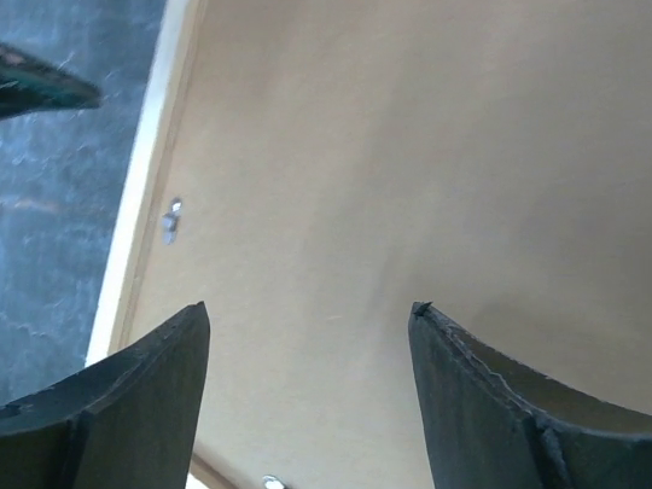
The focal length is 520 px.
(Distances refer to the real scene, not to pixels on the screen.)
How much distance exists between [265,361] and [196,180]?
3.59 inches

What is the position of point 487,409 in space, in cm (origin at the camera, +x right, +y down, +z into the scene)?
(2.6, 2.6, 8.3)

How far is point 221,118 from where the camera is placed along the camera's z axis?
0.24 metres

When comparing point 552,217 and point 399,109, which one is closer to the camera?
point 552,217

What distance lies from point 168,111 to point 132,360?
17.9 centimetres

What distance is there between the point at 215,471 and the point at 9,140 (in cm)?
27.7

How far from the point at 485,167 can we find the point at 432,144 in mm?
21

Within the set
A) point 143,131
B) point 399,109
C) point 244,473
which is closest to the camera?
point 399,109

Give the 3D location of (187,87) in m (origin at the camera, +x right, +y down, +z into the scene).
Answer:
(-0.066, -0.075, 0.250)

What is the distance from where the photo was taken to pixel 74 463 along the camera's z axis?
0.06m

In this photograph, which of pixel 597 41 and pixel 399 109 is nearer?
pixel 597 41

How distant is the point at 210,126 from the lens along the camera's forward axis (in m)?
0.24

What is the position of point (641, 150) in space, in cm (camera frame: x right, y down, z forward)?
(9.5, -2.8, 15.8)

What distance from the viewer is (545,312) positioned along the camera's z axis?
6.73 inches

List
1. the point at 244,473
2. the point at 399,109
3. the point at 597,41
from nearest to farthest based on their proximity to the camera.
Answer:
the point at 597,41
the point at 399,109
the point at 244,473

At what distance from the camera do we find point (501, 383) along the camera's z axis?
8.8 centimetres

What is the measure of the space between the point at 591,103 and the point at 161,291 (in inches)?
7.94

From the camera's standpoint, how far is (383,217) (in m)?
0.20

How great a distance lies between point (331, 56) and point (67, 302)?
0.746ft

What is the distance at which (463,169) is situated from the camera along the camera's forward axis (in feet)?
0.60

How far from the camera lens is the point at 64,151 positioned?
32.4 cm

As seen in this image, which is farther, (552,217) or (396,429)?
(396,429)

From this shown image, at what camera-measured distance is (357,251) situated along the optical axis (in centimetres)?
20.2
